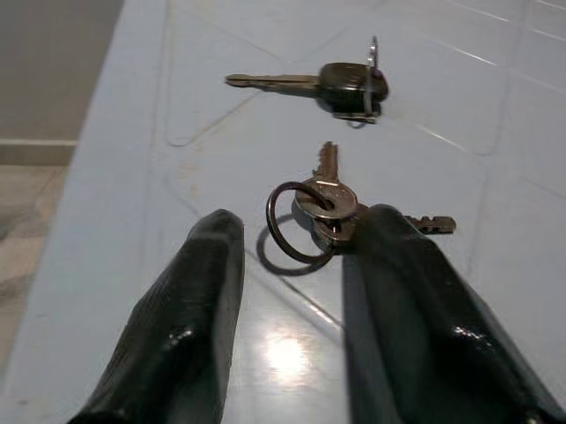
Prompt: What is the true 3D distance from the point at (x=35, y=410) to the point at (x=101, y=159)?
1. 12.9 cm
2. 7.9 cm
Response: 2

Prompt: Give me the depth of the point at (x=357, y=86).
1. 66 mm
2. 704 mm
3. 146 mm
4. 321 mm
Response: 3

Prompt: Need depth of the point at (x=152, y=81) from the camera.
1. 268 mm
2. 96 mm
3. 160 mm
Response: 3

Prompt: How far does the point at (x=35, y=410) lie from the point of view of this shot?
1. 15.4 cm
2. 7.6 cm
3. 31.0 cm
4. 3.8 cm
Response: 2

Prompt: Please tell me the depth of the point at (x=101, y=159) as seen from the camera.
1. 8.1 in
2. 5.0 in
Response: 2

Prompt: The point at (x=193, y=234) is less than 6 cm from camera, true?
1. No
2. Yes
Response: 1

